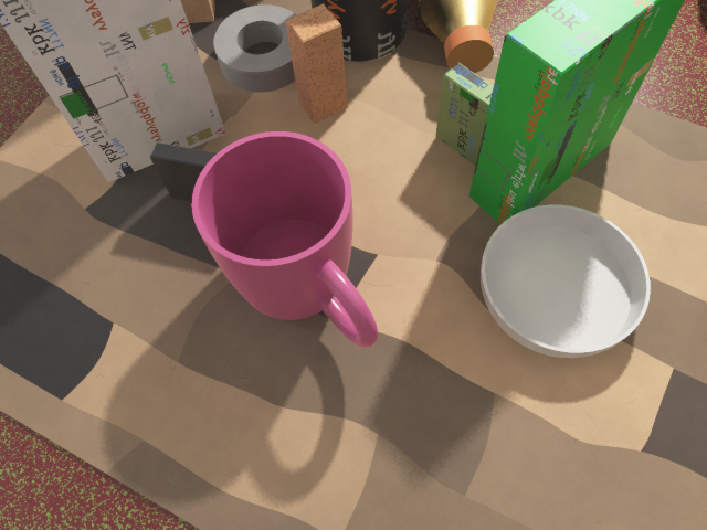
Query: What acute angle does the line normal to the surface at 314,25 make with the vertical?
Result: approx. 0 deg
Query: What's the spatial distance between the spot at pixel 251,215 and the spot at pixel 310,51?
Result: approx. 101mm
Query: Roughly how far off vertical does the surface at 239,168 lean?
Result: approx. 1 deg
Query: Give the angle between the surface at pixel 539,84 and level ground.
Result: approx. 90 deg
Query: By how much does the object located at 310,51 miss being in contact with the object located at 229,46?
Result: approx. 19mm
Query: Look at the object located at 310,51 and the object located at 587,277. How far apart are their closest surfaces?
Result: approx. 136mm
